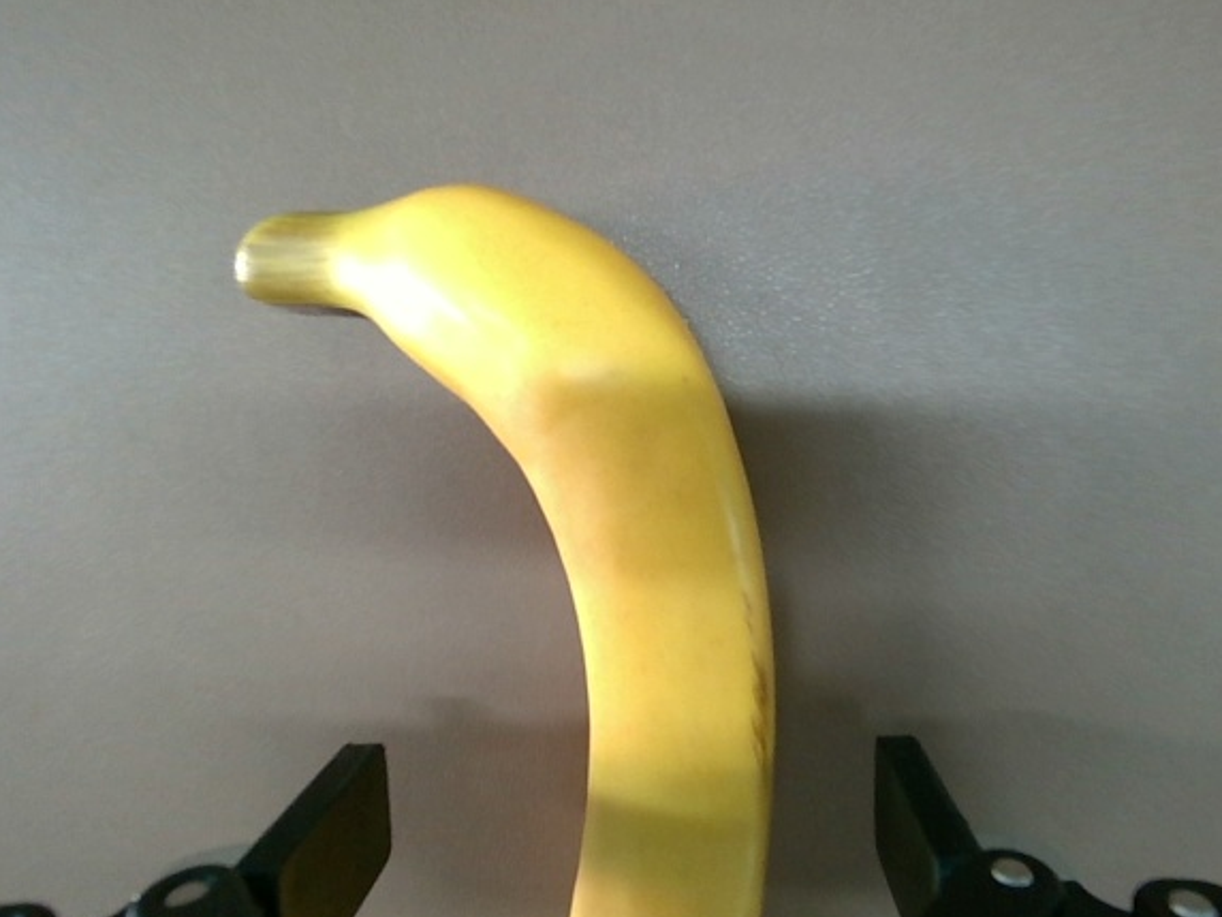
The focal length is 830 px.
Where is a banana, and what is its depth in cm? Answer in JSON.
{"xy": [498, 291], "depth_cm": 13.0}
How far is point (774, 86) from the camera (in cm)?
15.8
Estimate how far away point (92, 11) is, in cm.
17.0
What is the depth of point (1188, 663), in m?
0.16
